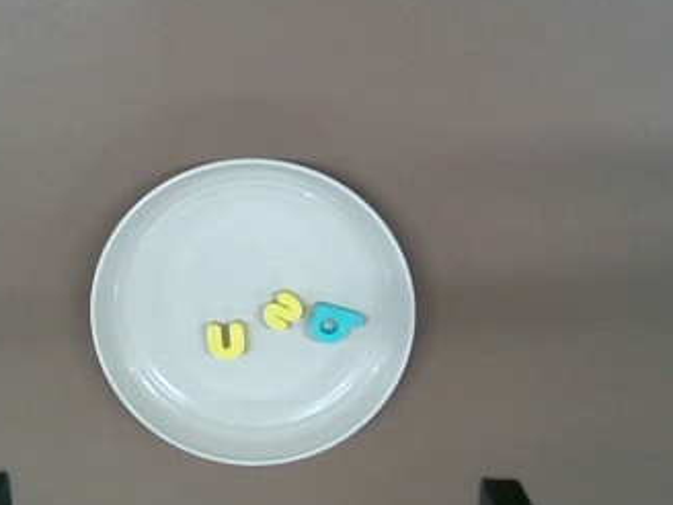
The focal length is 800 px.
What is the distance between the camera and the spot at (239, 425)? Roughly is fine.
roughly 52 centimetres

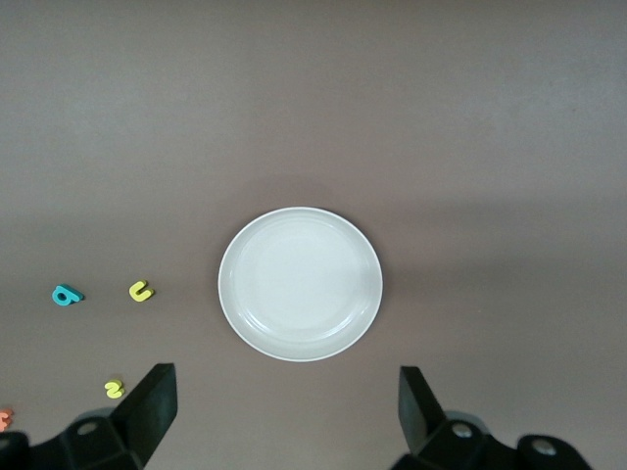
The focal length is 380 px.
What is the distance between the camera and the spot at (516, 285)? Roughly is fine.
roughly 48 centimetres

